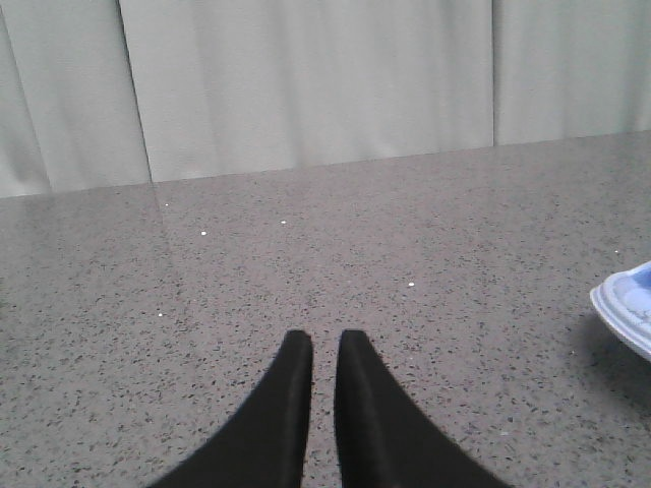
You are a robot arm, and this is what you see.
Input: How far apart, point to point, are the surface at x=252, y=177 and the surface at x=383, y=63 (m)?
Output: 0.209 metres
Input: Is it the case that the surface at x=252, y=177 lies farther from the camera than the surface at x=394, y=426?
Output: yes
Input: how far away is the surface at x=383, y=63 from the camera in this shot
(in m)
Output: 0.605 metres
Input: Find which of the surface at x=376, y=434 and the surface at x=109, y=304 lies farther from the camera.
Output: the surface at x=109, y=304
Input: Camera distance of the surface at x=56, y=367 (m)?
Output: 0.283 metres
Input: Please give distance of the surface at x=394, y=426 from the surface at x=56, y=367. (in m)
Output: 0.267 metres
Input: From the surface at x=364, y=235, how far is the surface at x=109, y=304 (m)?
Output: 0.199 metres
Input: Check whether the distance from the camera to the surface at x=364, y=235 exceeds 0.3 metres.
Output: yes
